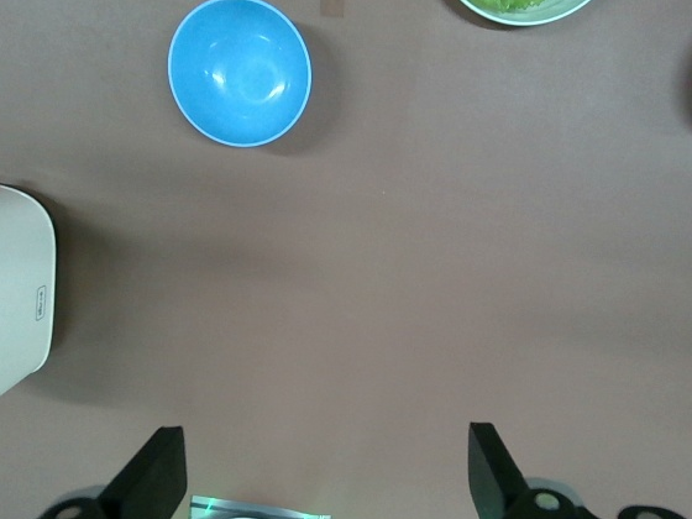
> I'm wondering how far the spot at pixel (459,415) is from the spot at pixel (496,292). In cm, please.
about 17.5 cm
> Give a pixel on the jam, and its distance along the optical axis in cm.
not visible
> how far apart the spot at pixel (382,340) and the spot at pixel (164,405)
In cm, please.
about 29.5 cm
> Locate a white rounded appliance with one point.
(0,308)
